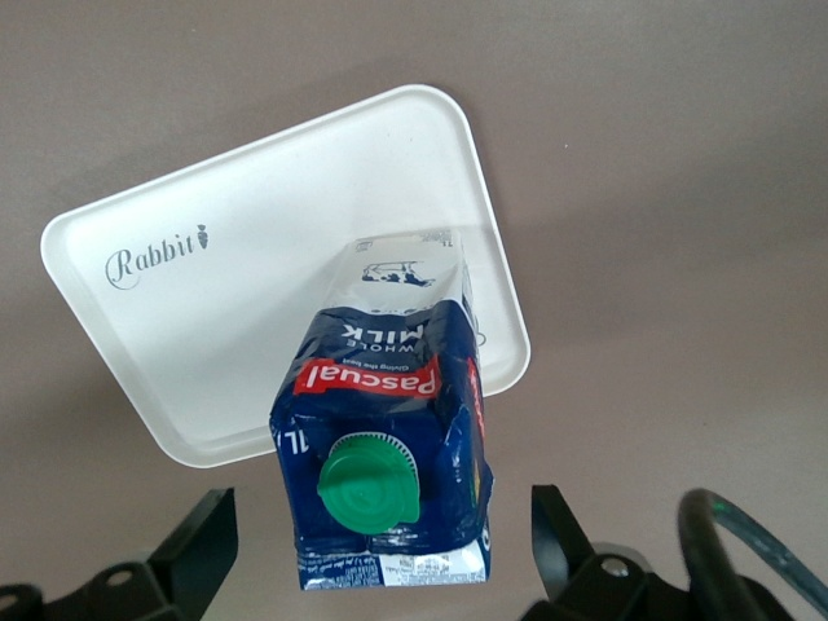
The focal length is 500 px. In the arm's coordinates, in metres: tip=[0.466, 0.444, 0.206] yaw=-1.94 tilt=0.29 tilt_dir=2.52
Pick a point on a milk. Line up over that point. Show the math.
Milk: at (387, 441)
Where the gripper would land: (384, 494)
Offset right in the picture ≈ 0.001 m
Offset up in the picture ≈ 0.017 m
Picture right, in the arm's axes = (cos(yaw), sin(yaw)) = (cos(-1.94), sin(-1.94)) = (-0.361, -0.933)
Picture up, in the arm's axes = (-sin(yaw), cos(yaw)) = (0.933, -0.361)
Move = offset right × picture right + offset up × picture up = 0.001 × (-0.361, -0.933) + 0.017 × (0.933, -0.361) = (0.016, -0.007) m
New position = tip + move = (0.466, 0.444) + (0.016, -0.007) = (0.482, 0.437) m
Distance to move = √(0.016² + (-0.007)²) = 0.017 m
Already lined up (within 0.02 m)? 0.017 < 0.02, so yes
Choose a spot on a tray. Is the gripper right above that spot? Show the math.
Tray: at (219, 324)
Where the gripper would land: (384, 494)
Offset right in the picture ≈ -0.148 m
Offset up in the picture ≈ -0.030 m (as if seen from straight overhead; perspective puts the point's pixel above the landing spot)
Picture right, in the arm's axes = (cos(yaw), sin(yaw)) = (cos(-1.94), sin(-1.94)) = (-0.361, -0.933)
Picture up, in the arm's axes = (-sin(yaw), cos(yaw)) = (0.933, -0.361)
Move = offset right × picture right + offset up × picture up = -0.148 × (-0.361, -0.933) + (-0.030) × (0.933, -0.361) = (0.025, 0.149) m
New position = tip + move = (0.466, 0.444) + (0.025, 0.149) = (0.491, 0.593) m
Distance to move = √(0.025² + 0.149²) = 0.151 m
Lined up (within 0.02 m)? 0.151 ≥ 0.02, so no
